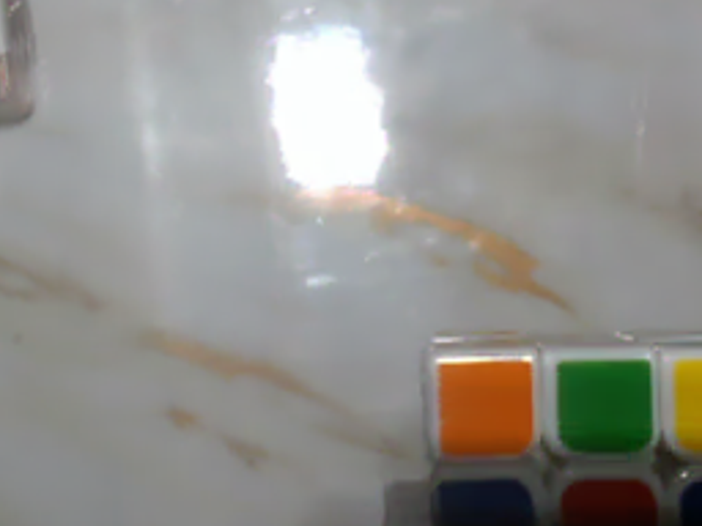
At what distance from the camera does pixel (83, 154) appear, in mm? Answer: 452 mm
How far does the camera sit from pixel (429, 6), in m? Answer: 0.451 m
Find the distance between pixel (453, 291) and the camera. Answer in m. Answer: 0.451 m
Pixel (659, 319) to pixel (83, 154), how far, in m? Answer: 0.218 m
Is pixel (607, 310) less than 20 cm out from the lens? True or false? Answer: False
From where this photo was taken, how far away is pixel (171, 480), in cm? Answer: 45.0 cm
